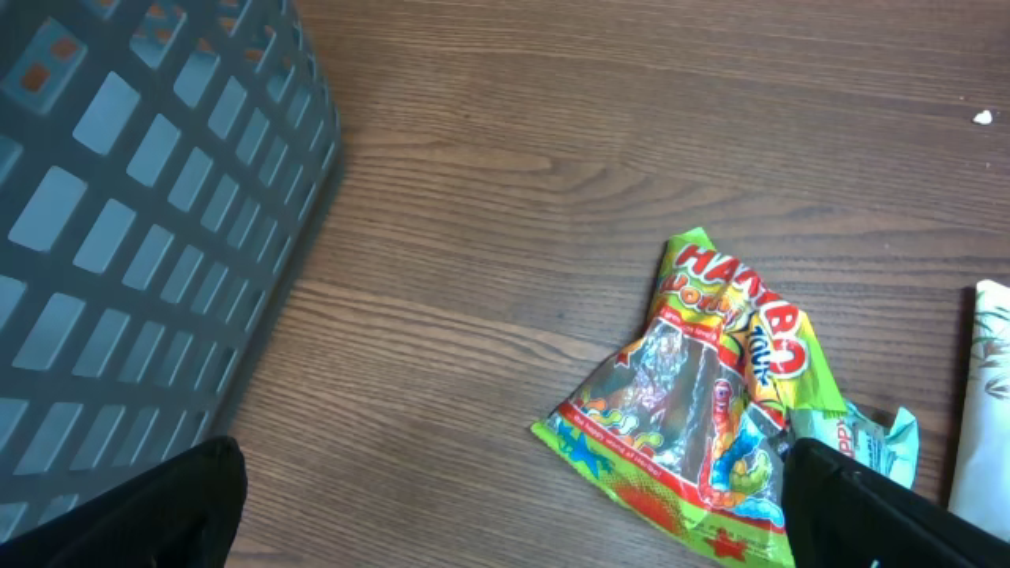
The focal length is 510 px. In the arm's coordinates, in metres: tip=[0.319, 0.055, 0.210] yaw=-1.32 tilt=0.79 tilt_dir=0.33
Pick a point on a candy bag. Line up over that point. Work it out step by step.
Candy bag: pixel (668, 428)
Going straight down, the gripper lands at: (534, 465)
Gap right in the image ≈ 0.070 m
Gap up in the image ≈ 0.019 m
Image right, in the arm's axes = (cos(yaw), sin(yaw)) = (cos(-1.32), sin(-1.32)) = (0.248, -0.969)
Image up, in the arm's axes = (-sin(yaw), cos(yaw)) = (0.969, 0.248)
Move = gap right × image right + gap up × image up = 0.070 × (0.248, -0.969) + 0.019 × (0.969, 0.248) = (0.036, -0.063) m
Target = tip + move = (0.319, 0.055) + (0.036, -0.063) = (0.355, -0.008) m
Distance to move = √(0.036² + (-0.063)²) = 0.073 m
Lined up already (within 0.02 m)? 0.073 ≥ 0.02, so no
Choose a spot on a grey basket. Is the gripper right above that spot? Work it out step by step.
Grey basket: pixel (169, 128)
Going straight down, the gripper lands at: (534, 465)
Gap right in the image ≈ -0.137 m
Gap up in the image ≈ 0.122 m
Image right, in the arm's axes = (cos(yaw), sin(yaw)) = (cos(-1.32), sin(-1.32)) = (0.248, -0.969)
Image up, in the arm's axes = (-sin(yaw), cos(yaw)) = (0.969, 0.248)
Move = gap right × image right + gap up × image up = -0.137 × (0.248, -0.969) + 0.122 × (0.969, 0.248) = (0.084, 0.163) m
Target = tip + move = (0.319, 0.055) + (0.084, 0.163) = (0.403, 0.218) m
Distance to move = √(0.084² + 0.163²) = 0.183 m
Lined up (within 0.02 m)? 0.183 ≥ 0.02, so no
